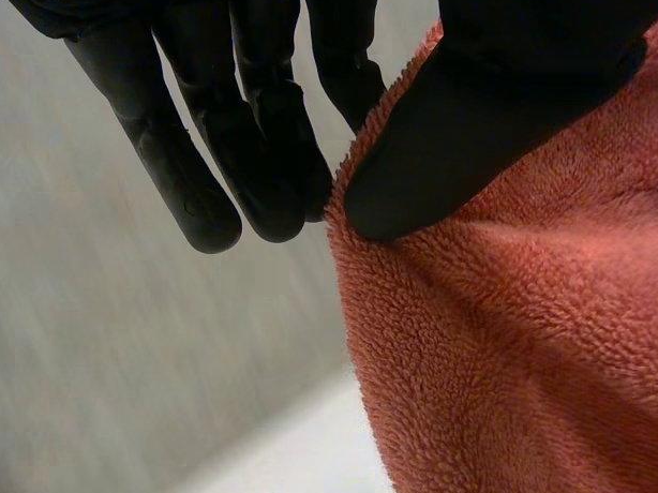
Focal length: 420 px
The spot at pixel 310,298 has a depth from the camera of 66.8 centimeters.
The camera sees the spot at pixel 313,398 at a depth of 65.2 centimeters.
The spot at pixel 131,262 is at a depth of 58.8 centimeters.
